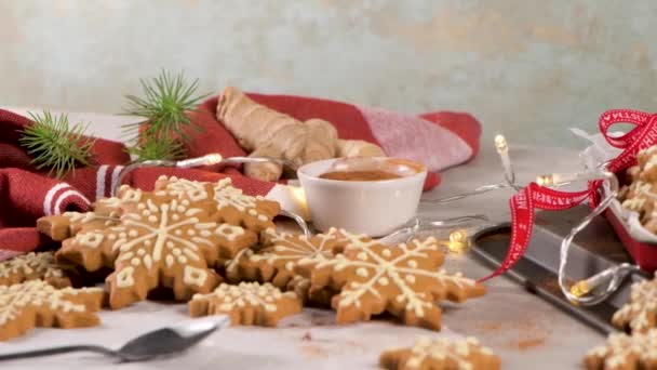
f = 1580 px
The length of the gingerbread snowflake cookie at (157,248) is what? Answer in metres. Digits only.
0.099

Can you estimate how wide the green pine needle at (163,106) actually is? Answer in metres. Digits only.
0.047

How far away does the white ceramic mug at (361,199) sit from the point where this was shot? Answer in metres. Digits only.
0.881

